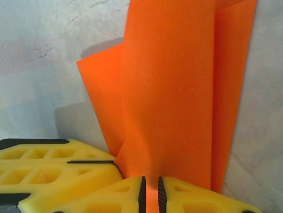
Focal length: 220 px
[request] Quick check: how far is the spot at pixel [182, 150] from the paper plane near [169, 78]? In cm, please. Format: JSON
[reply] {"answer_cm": 2.6}
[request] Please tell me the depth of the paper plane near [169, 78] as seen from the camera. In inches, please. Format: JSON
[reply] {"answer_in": 2.9}
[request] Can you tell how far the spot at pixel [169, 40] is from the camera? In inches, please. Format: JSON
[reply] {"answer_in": 2.7}
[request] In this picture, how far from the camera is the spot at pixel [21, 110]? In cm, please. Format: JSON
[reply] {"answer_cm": 16.7}
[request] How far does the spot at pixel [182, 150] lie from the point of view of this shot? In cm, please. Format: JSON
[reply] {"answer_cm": 7.9}
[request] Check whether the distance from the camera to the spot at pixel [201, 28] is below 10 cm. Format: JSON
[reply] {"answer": true}
